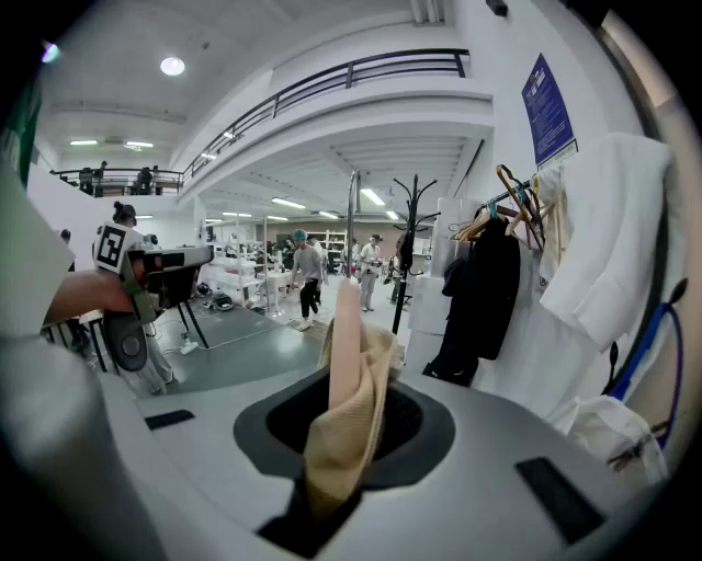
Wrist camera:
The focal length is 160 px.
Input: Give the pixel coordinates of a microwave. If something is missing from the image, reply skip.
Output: skip
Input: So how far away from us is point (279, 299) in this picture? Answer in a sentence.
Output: As far as I can tell, point (279, 299) is 3.74 m from the camera.
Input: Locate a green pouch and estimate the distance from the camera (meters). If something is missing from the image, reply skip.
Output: skip
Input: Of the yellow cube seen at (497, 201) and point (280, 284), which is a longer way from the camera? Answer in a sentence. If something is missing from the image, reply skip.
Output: skip
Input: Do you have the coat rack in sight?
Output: Yes
